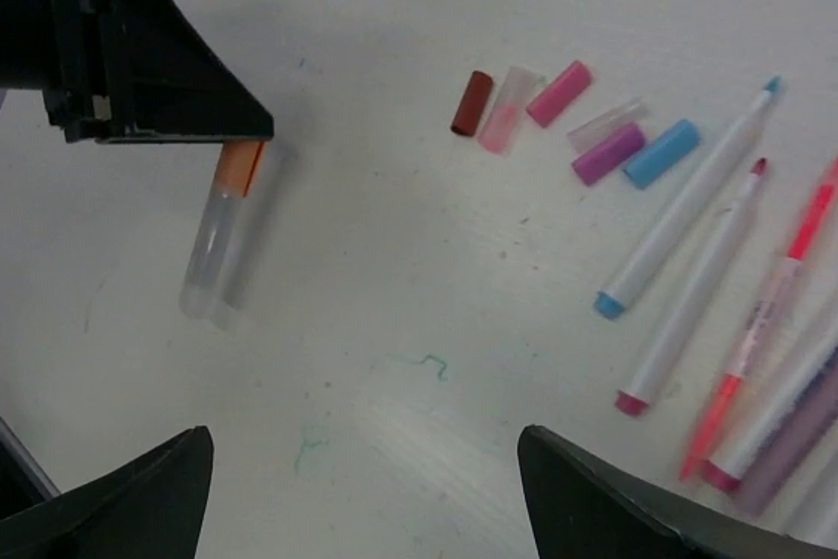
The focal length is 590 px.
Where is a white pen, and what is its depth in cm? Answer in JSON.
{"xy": [625, 285], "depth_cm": 24.4}
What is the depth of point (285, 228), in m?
0.356
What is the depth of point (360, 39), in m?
0.345
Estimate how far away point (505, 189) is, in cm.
28.6
